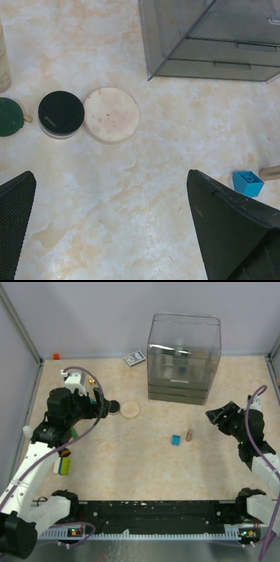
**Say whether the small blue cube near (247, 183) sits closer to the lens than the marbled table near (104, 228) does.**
No.

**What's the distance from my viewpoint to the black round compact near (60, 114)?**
344 mm.

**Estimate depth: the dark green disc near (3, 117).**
333 mm.

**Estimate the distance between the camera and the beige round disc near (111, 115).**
387 mm.

